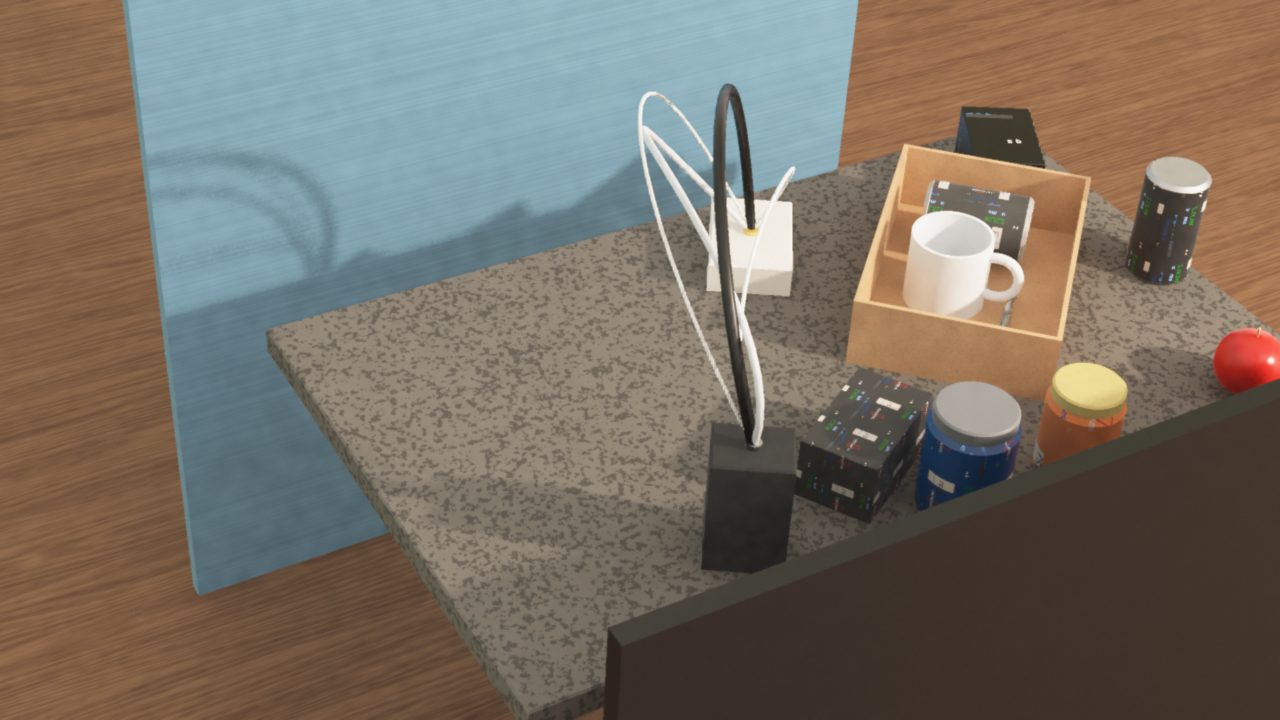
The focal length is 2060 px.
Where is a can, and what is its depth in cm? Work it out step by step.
Pixel: (1167, 220)
Edge pixels: (1152, 283), (1183, 158)
Span in pixels = √((1183 − 1152)² + (283 − 158)²) = 129 px
True span ≈ 13.2 cm
Distance = focal length × true span / span in pixels = 2060 × 13.2 / 129 = 210.8 cm
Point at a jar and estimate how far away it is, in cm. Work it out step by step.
Pixel: (967, 442)
Edge pixels: (923, 441), (1016, 457)
Span in pixels = √((1016 − 923)² + (457 − 441)²) = 94 px
True span ≈ 8.2 cm
Distance = focal length × true span / span in pixels = 2060 × 8.2 / 94 = 179.7 cm
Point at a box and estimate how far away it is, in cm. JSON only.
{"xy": [863, 445], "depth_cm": 182.5}
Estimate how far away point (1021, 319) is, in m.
2.09
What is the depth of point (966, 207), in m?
2.13
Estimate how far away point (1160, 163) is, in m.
2.11
